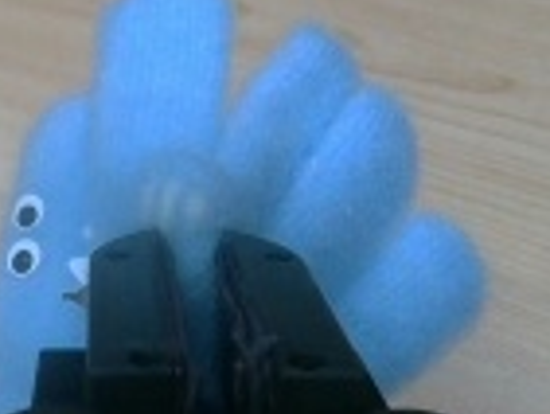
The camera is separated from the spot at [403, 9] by 292 mm.
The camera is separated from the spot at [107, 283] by 93 mm.
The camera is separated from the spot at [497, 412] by 217 mm.
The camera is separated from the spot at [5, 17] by 270 mm.
